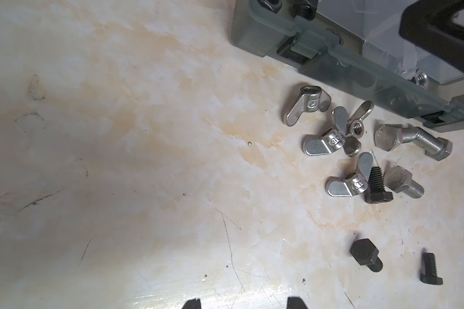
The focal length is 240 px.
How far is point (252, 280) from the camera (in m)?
0.19
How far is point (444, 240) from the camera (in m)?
0.30
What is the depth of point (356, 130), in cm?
22.6
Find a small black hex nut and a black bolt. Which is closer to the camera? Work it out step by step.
Small black hex nut: at (305, 6), depth ≈ 20.0 cm
Black bolt: at (376, 195), depth ≈ 23.3 cm
Depths: 20.0 < 23.3
Closer to the camera: small black hex nut
